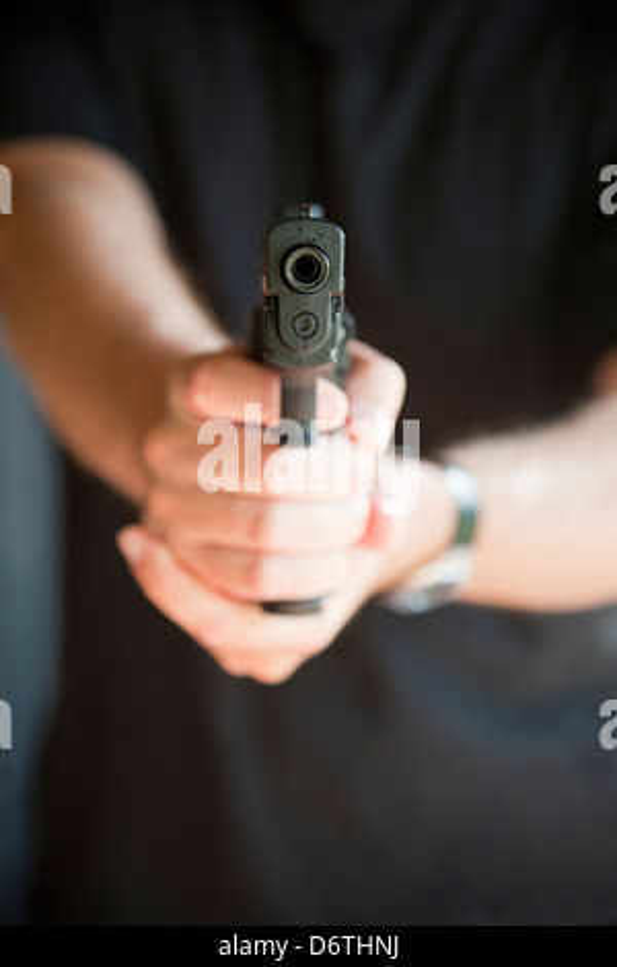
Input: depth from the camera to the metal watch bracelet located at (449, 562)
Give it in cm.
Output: 47.1
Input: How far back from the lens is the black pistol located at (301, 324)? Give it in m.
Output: 0.286
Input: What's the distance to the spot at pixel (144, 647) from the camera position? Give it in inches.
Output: 22.1
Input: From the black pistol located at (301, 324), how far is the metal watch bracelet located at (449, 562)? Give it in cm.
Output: 21.4
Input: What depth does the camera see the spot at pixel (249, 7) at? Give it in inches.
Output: 22.6
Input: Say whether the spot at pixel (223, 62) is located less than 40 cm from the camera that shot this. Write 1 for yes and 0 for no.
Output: 0
